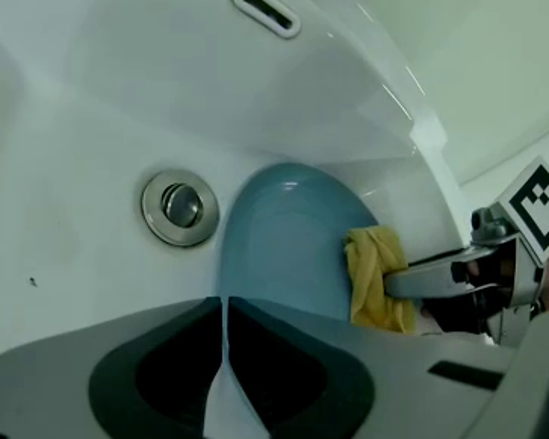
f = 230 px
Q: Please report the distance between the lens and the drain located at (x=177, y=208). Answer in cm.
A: 15.3 cm
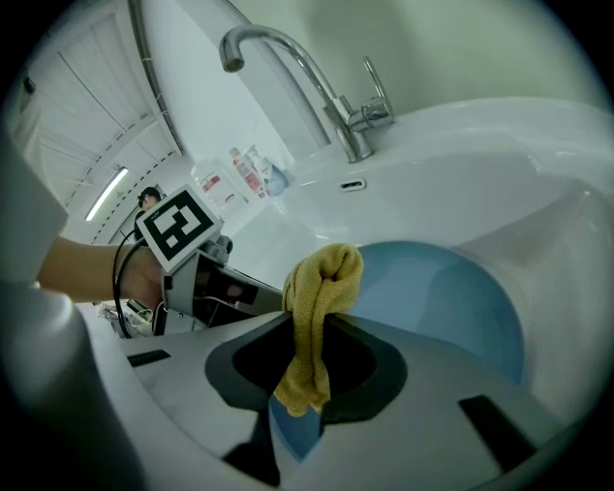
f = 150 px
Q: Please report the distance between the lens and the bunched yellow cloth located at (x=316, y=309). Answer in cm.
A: 8.9 cm
